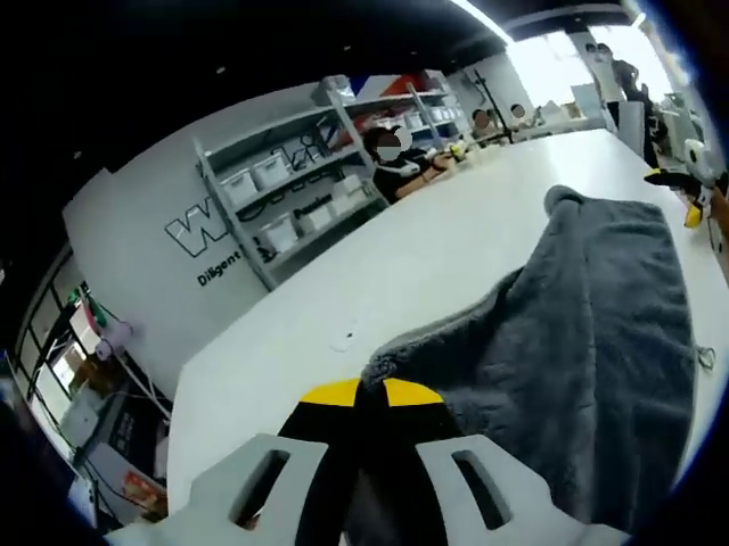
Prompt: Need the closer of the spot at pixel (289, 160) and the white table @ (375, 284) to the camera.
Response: the white table @ (375, 284)

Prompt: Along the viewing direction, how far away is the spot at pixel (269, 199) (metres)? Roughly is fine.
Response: 2.41 m

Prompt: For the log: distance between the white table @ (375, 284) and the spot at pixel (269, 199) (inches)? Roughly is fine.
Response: 93 in

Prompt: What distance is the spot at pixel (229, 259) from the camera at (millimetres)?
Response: 2195 mm

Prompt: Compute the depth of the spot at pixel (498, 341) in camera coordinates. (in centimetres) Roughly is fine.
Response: 20 cm

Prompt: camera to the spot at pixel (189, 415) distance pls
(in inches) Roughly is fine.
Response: 14 in

